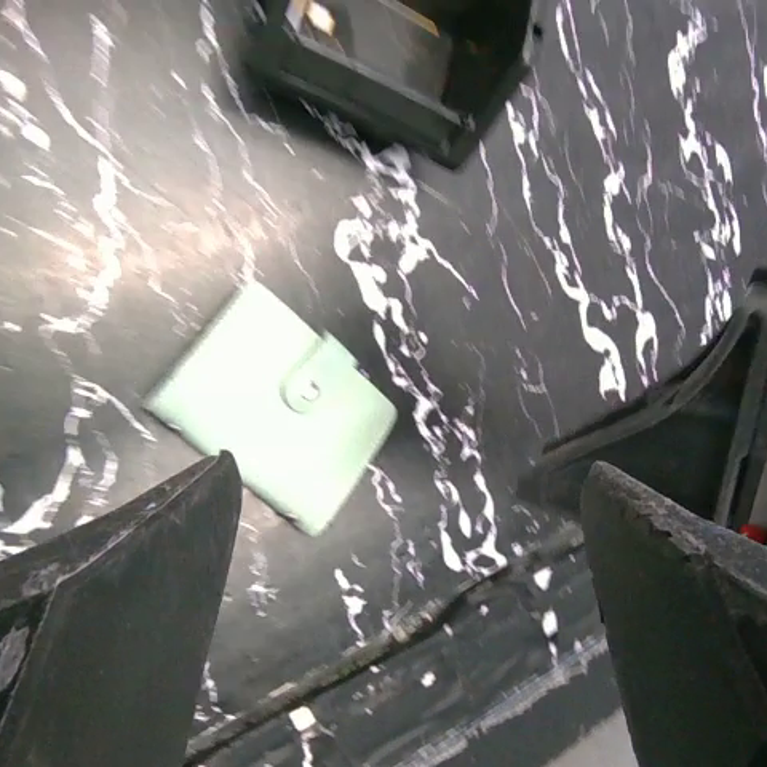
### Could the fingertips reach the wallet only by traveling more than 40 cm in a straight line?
No.

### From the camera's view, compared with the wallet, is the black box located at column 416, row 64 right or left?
right

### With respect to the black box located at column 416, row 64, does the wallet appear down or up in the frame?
down

